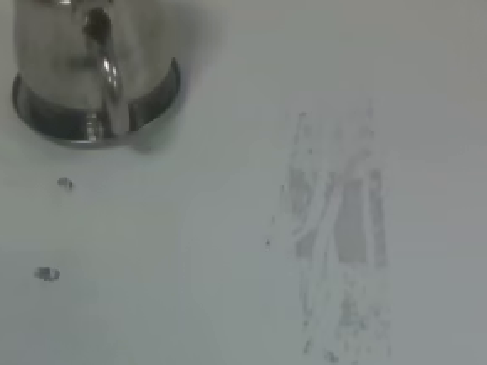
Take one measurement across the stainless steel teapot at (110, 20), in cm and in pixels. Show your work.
True size: about 7.5 cm
Endpoints: (15, 27), (165, 17)
Size in the image = sqrt((165 - 15)^2 + (27 - 17)^2) = 150 px
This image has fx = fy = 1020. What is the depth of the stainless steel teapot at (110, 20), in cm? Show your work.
Distance from the camera = focal length * true size / size in the image = 1020 * 7.5 / 150 = 51.0 cm
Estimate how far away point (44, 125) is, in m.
0.532
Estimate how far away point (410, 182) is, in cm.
50.6
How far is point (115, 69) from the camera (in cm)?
50.2
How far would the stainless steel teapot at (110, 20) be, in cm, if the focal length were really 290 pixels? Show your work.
Distance from the camera = focal length * true size / size in the image = 290 * 7.5 / 150 = 14.5 cm
